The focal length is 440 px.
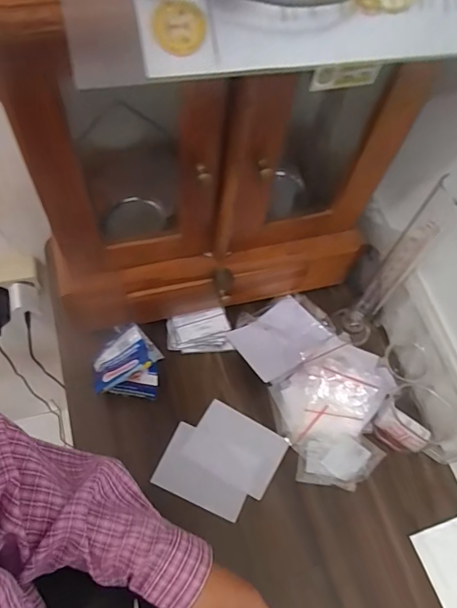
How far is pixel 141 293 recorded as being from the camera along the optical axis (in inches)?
20.66

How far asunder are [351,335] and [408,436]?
0.167 meters

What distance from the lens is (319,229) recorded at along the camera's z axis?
55.4 cm

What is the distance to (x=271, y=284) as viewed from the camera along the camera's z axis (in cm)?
59.6

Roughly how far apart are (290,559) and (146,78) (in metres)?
0.501

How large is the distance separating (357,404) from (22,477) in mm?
399

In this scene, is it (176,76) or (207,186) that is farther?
(207,186)

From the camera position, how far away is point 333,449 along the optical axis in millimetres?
532

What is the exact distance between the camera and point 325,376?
1.838 ft

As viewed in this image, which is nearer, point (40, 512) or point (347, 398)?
point (40, 512)

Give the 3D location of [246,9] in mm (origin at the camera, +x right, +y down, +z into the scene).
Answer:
(9, -160, 269)

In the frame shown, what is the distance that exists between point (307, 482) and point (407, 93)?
0.411 meters

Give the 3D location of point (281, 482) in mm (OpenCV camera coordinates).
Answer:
(66, 224, 521)

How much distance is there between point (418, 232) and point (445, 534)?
0.348 metres

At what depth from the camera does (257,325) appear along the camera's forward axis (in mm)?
593

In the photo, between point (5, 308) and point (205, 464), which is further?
point (5, 308)

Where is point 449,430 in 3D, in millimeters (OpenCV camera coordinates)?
(253, 150, 507)

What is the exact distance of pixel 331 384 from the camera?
1.829 feet

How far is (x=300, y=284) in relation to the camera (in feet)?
2.051

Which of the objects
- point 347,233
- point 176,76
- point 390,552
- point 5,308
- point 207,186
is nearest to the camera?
point 176,76

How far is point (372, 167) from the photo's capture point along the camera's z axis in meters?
0.476

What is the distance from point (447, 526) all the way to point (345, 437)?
0.153 m

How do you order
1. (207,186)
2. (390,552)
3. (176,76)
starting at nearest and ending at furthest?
(176,76)
(207,186)
(390,552)
